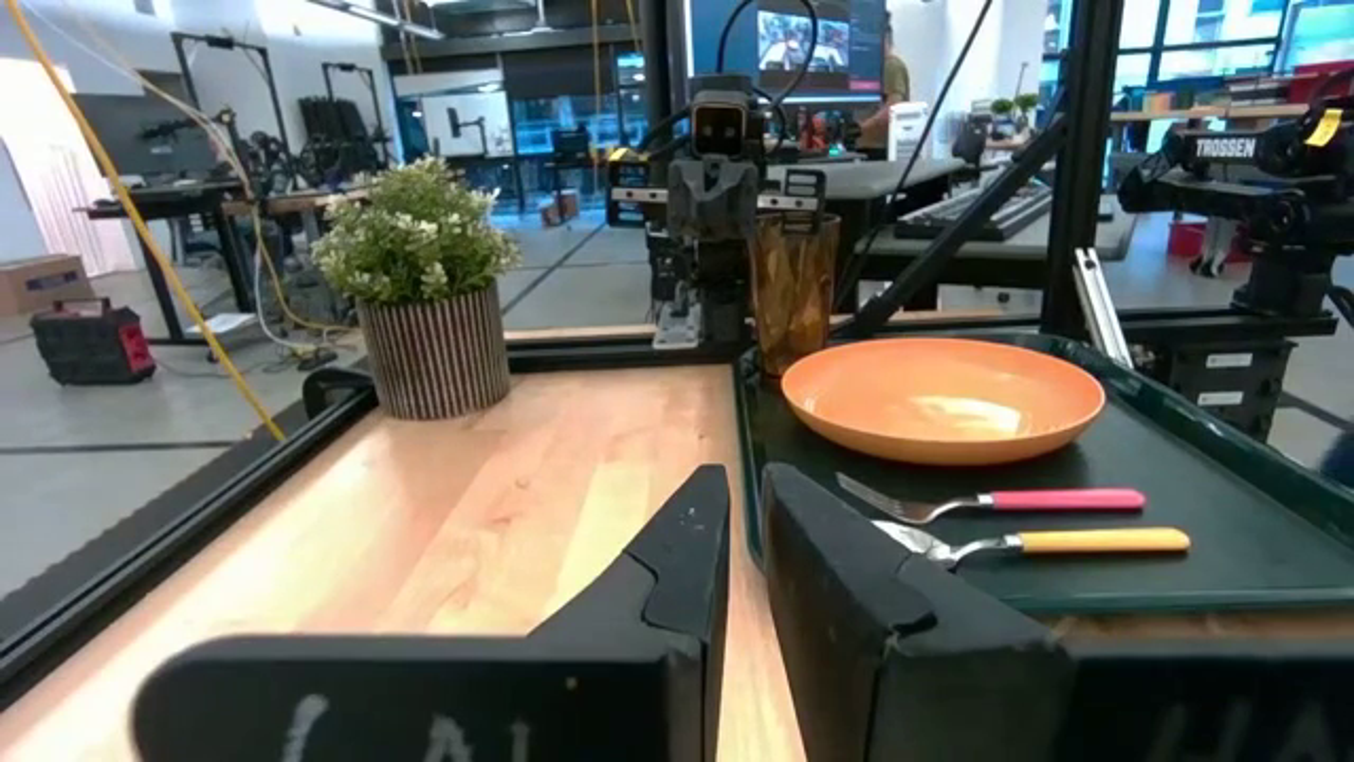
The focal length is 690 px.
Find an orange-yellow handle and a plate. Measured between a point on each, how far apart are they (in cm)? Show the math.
Orange-yellow handle: pixel (1164, 538), depth ≈ 38.6 cm
Plate: pixel (919, 401), depth ≈ 60.6 cm
Offset across the image ≈ 9.9 cm
Depth offset = 60.6 - 38.6 = 22.0 cm
Straight-line distance = √(offset across the image² + depth offset²) = √(9.9² + 22.0²) = 24.1 cm
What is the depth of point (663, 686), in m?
0.039
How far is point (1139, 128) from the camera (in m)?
4.383
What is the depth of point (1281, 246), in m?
0.675
